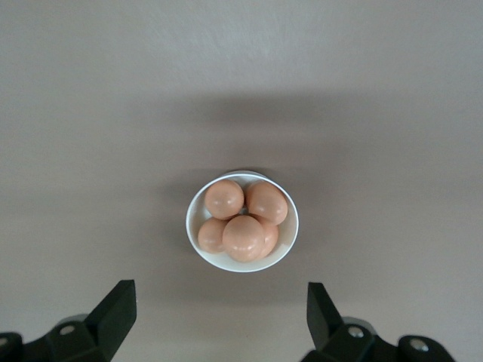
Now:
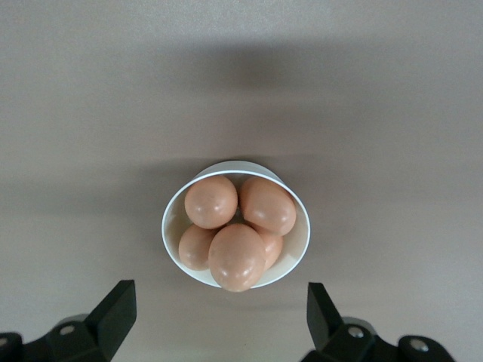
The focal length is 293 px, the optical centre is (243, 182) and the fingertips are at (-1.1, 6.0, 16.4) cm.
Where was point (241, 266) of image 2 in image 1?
[247, 243]
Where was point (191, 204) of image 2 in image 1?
[210, 199]
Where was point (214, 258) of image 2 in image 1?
[227, 237]
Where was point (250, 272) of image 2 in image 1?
[253, 248]
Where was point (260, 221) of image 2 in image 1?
[261, 213]
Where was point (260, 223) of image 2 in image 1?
[261, 214]
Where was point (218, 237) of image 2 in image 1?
[230, 223]
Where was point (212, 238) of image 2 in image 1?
[225, 226]
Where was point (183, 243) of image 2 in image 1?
[202, 231]
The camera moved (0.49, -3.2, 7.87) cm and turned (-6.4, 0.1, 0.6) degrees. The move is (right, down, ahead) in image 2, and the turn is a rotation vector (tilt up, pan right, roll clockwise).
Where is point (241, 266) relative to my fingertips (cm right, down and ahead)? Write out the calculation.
Match in image 1: (247, 243)
Lens distortion: small
Without the rotation = (247, 243) rotated by (6.4, -0.1, -0.6) degrees = (247, 209)
Shift in y = 209 − 266 = -57 px
Pixels from centre = 209 − 182 = 27 px
Depth = (focal length × move down − pixels from centre × move ahead) / shift = (293 × (-3.2) − 27 × 7.87) / (-57) = (-937.6 − 212.49) / (-57) = -1150.09 / (-57) = 20.2 cm
Right of the camera = (x − centre x) × depth / focal length = (241 − 243) × 20.2 / 293 = -0.1 cm
Down from the camera = (y − centre y) × depth / focal length = (266 − 182) × 20.2 / 293 = 5.8 cm
From the fingertips = (right, down, depth) − fingertips = (-0.1, 5.8, 20.2) − (-1.1, 6.0, 16.4) = (1.0, -0.2, 3.8) cm
Between the fingers? no
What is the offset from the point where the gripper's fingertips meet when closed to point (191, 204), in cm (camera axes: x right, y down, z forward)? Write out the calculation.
Match in image 1: (210, 199)
Lens distortion: small
Without the rotation = (210, 199) rotated by (6.4, -0.1, -0.6) degrees = (209, 167)
Shift in y = 167 − 204 = -37 px
Pixels from centre = 167 − 182 = -15 px
Depth = (focal length × move down − pixels from centre × move ahead) / shift = (293 × (-3.2) − (-15) × 7.87) / (-37) = (-937.6 − (-118.05)) / (-37) = -819.55 / (-37) = 22.1 cm
Right of the camera = (x − centre x) × depth / focal length = (191 − 243) × 22.1 / 293 = -3.9 cm
Down from the camera = (y − centre y) × depth / focal length = (204 − 182) × 22.1 / 293 = 1.7 cm
From the fingertips = (right, down, depth) − fingertips = (-3.9, 1.7, 22.1) − (-1.1, 6.0, 16.4) = (-2.8, -4.3, 5.7) cm
Between the fingers? no
